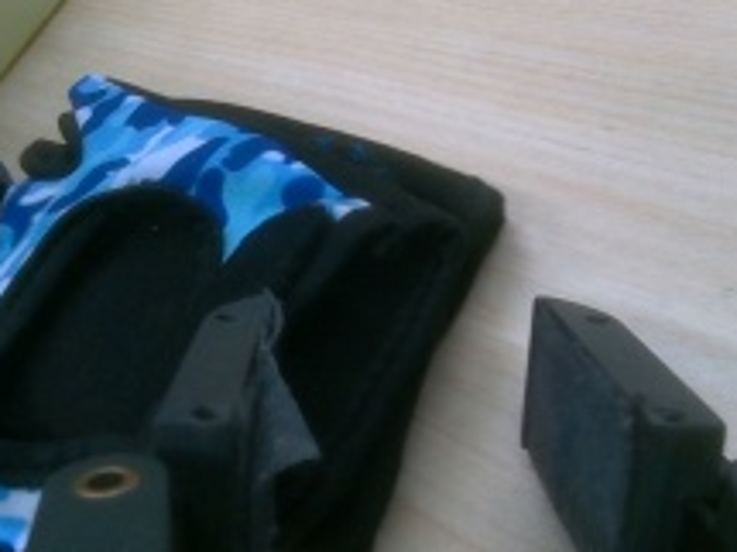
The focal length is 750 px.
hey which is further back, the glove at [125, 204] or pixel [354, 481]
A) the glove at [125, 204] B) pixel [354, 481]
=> A)
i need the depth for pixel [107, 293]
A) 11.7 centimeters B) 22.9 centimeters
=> A)
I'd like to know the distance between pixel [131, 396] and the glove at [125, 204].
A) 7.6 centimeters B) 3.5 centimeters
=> B)
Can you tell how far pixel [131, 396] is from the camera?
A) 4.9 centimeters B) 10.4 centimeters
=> B)
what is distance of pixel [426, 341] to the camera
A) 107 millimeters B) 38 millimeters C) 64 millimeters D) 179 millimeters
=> A)
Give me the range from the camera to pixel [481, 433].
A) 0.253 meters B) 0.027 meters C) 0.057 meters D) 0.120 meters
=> D)
